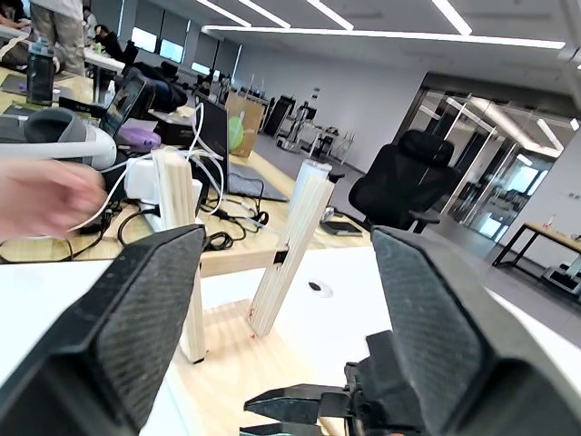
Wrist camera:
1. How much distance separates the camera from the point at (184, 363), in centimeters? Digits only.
28.5
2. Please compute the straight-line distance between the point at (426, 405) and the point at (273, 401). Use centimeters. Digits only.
15.9
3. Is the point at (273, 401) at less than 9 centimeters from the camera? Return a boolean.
false
